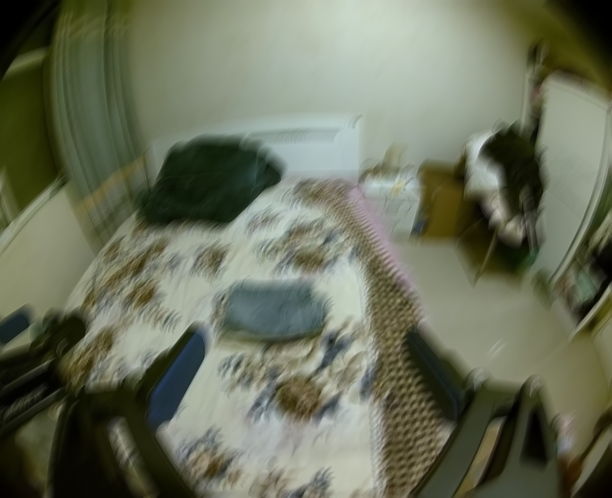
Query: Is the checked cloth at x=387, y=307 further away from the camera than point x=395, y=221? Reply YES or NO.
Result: NO
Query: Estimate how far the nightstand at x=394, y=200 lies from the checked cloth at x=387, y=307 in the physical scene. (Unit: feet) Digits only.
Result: 4
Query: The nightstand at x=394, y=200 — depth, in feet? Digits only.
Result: 6
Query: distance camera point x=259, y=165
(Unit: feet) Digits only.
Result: 5
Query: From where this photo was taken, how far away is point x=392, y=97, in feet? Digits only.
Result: 5
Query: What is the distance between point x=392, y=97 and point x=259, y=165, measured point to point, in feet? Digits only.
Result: 4
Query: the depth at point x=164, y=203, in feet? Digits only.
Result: 4
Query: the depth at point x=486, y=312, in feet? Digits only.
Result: 4
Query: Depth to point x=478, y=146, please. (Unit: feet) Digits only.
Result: 4
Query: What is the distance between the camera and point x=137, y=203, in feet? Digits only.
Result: 4
